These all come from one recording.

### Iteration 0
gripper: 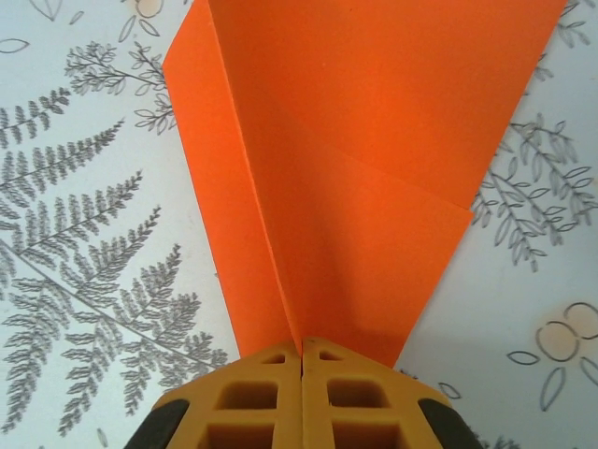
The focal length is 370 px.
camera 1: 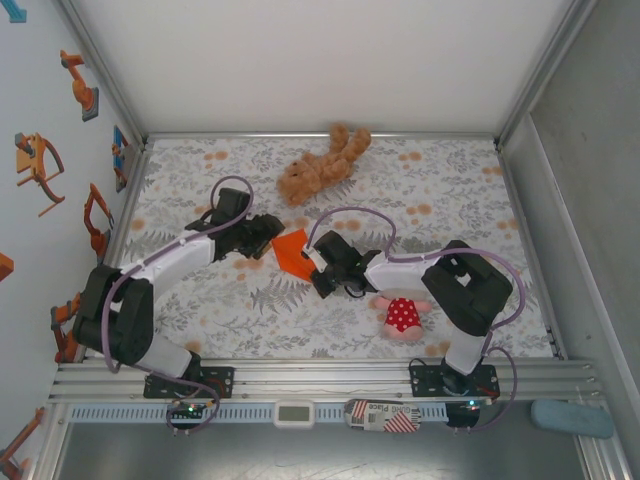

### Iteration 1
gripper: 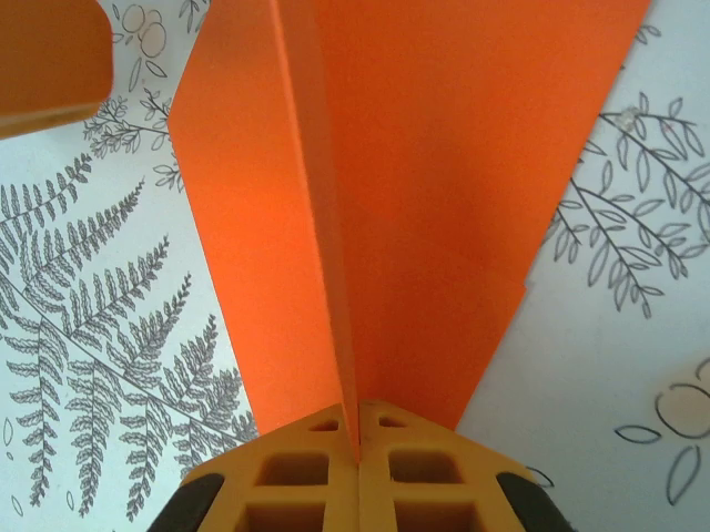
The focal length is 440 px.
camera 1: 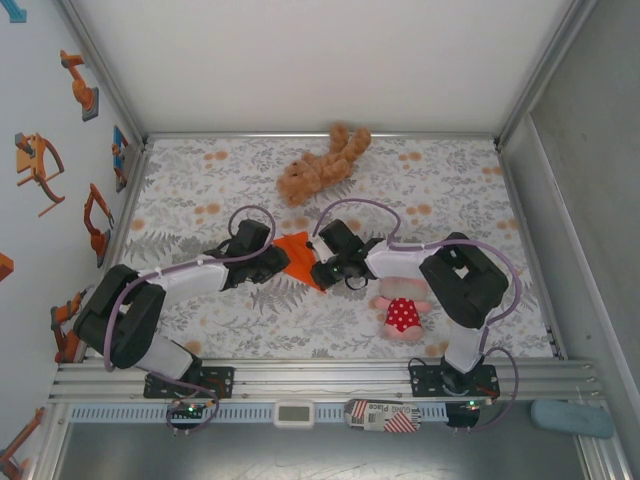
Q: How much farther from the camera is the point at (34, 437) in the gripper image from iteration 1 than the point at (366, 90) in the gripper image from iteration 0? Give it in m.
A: 0.031 meters.
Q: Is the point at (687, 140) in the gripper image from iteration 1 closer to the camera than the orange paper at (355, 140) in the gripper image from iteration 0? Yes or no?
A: Yes.
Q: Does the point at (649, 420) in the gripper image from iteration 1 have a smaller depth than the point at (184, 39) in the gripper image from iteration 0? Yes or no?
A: Yes.
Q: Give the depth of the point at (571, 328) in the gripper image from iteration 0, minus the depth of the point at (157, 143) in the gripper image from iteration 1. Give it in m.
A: -0.030 meters.
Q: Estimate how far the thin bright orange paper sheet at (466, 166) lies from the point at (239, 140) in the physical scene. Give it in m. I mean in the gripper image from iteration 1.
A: Approx. 0.056 meters.
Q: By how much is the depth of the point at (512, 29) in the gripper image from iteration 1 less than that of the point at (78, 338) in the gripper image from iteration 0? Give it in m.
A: 0.023 meters.
